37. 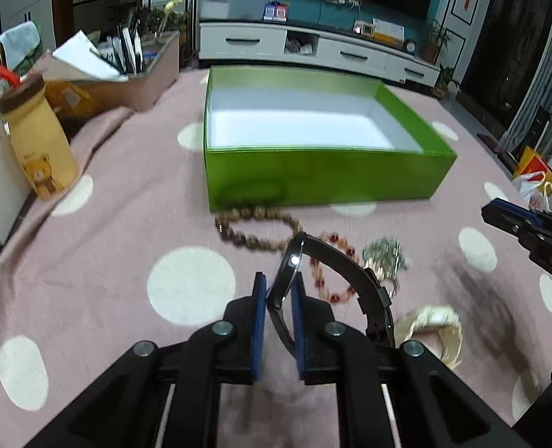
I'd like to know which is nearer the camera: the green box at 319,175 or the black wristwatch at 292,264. the black wristwatch
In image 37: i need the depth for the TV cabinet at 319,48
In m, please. 1.51 m
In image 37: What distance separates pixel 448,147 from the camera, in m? 0.25 m
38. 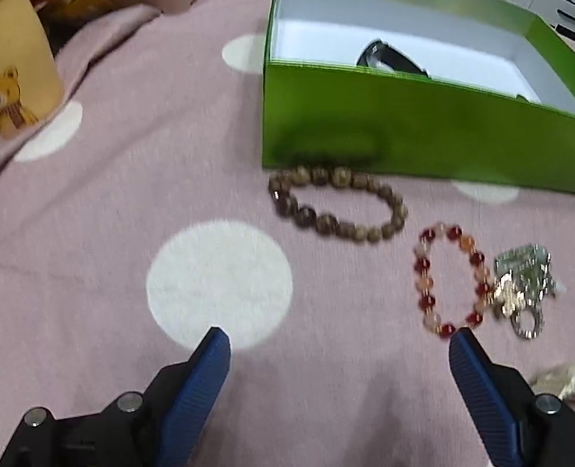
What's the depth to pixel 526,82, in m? 0.30 m
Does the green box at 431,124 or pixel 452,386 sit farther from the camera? the green box at 431,124
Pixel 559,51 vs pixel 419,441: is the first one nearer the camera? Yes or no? no
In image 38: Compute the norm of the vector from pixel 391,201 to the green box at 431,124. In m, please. 0.05 m
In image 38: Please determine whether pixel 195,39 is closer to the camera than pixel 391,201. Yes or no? no
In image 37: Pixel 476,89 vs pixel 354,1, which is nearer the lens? pixel 354,1
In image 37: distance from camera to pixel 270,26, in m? 1.34 m
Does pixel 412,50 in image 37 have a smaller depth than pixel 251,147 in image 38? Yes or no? no
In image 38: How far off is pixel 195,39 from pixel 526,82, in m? 0.34 m
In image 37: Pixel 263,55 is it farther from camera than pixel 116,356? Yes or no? yes
